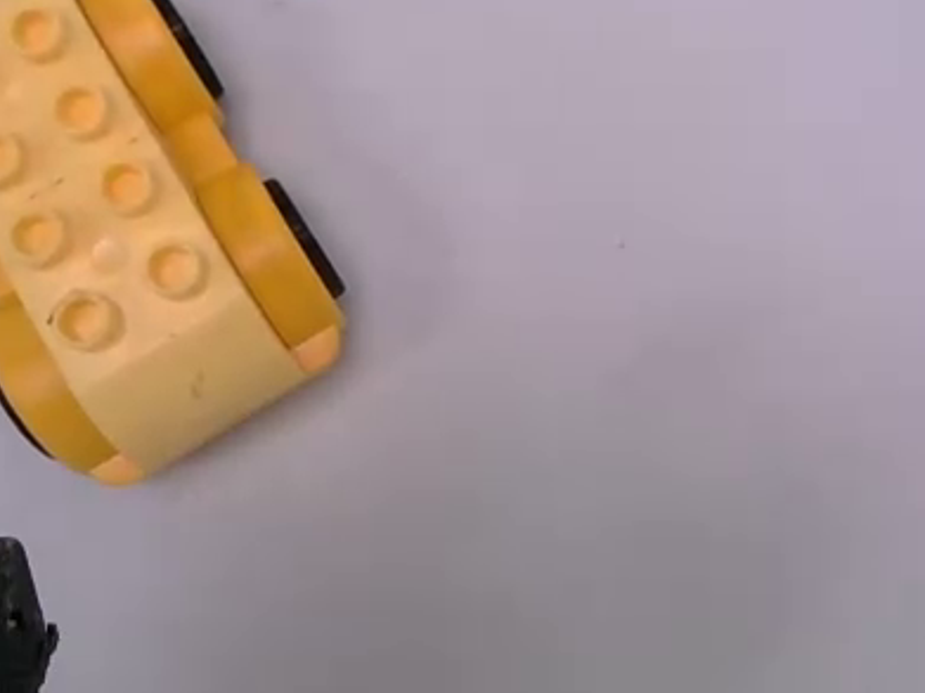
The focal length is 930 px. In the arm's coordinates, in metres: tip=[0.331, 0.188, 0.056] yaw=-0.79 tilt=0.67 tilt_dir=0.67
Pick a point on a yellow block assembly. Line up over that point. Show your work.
Yellow block assembly: pixel (43, 121)
Going straight down, the gripper lands at: (455, 522)
Gap right in the image: about -0.070 m
Gap up in the image: about 0.068 m
Image right, in the arm's axes = (cos(yaw), sin(yaw)) = (cos(-0.79), sin(-0.79)) = (0.704, -0.710)
Image up, in the arm's axes = (-sin(yaw), cos(yaw)) = (0.710, 0.704)
Move = gap right * image right + gap up * image up = -0.070 * (0.704, -0.710) + 0.068 * (0.710, 0.704) = (-0.001, 0.098) m
Target = tip + move = (0.331, 0.188) + (-0.001, 0.098) = (0.330, 0.286) m
Length of the move = sqrt((-0.001)^2 + 0.098^2) = 0.098 m
Lined up before the move (within 0.02 m)? 0.098 >= 0.02, so no
